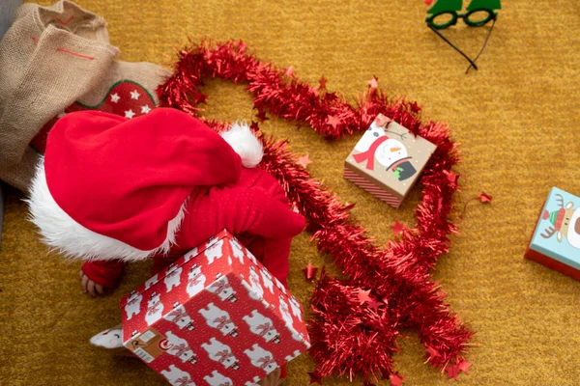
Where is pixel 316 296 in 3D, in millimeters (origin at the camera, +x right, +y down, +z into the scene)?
(57, 222, 1195)

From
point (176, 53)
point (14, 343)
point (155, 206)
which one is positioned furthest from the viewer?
point (176, 53)

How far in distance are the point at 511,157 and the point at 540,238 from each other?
9.7 inches

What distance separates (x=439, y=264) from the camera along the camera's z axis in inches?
49.2

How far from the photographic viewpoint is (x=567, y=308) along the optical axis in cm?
122

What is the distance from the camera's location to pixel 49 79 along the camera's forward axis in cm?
113

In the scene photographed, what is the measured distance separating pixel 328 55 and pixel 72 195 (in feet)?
2.80

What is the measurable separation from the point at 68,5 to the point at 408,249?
92 cm

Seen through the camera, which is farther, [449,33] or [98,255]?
[449,33]

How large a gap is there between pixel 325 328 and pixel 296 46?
2.41 ft

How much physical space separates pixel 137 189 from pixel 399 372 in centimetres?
68

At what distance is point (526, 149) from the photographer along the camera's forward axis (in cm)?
137

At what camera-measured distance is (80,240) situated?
845 mm

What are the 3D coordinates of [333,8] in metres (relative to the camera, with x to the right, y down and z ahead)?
(0.12, -0.50, 1.52)

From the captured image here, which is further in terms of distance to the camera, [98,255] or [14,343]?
[14,343]

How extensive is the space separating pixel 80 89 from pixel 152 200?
0.44 m

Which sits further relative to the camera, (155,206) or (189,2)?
(189,2)

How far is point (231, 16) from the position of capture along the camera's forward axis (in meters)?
1.50

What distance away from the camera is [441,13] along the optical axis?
1450 mm

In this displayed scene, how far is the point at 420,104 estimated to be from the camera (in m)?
1.40

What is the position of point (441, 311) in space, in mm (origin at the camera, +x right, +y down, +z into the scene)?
(317, 248, 1174)

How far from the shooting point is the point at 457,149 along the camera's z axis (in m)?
1.36

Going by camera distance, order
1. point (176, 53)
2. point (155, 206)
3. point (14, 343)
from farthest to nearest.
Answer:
point (176, 53) → point (14, 343) → point (155, 206)
